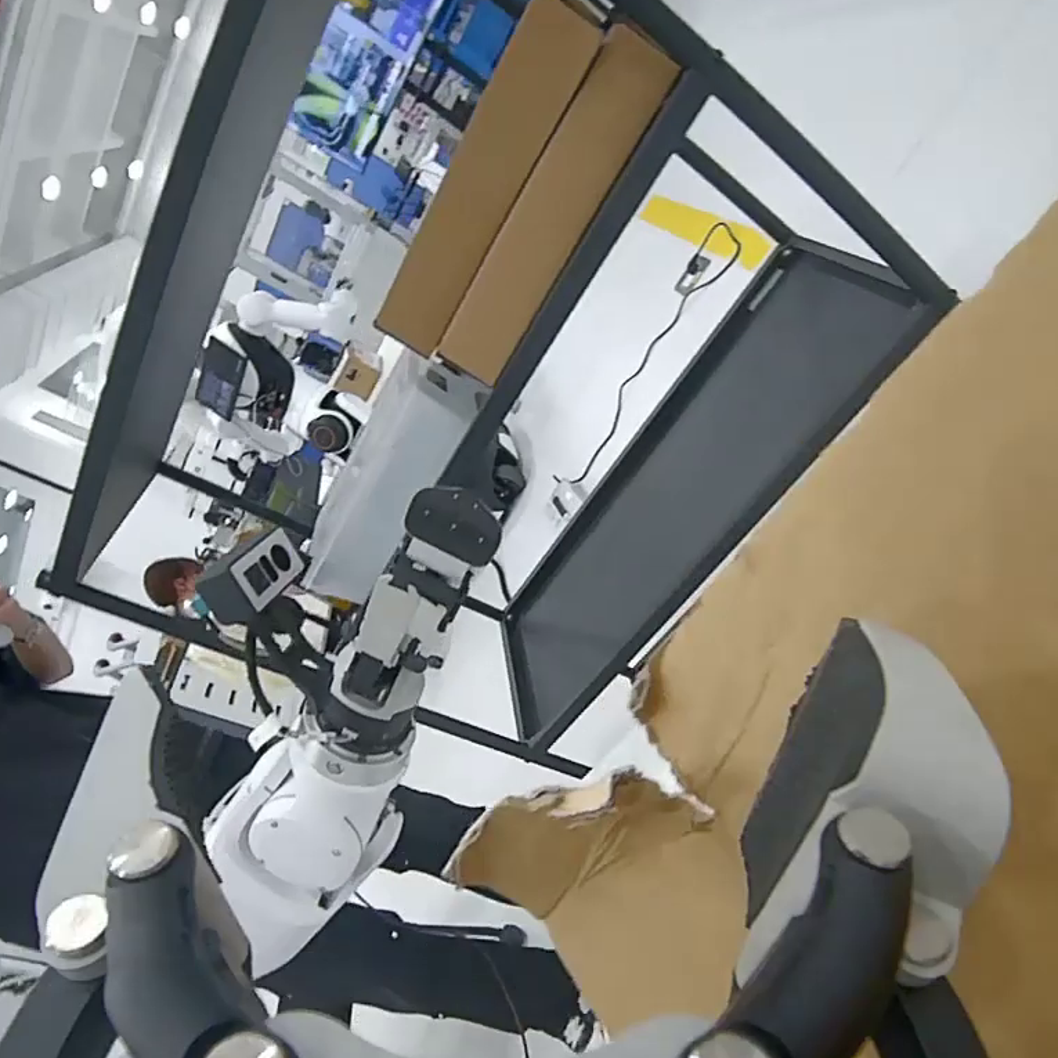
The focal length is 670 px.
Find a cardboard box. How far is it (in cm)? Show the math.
Pixel: (553, 43)
Opposite edges: (398, 339), (572, 10)
Span in the image = √((572 − 398)² + (339 − 10)²) = 372 px
Actual span ≈ 30.3 cm
Depth = focal length × actual span / span in the image = 670 × 30.3 / 372 = 54.6 cm
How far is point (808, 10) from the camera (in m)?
1.934
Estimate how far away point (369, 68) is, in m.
3.155
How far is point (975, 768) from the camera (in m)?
0.080
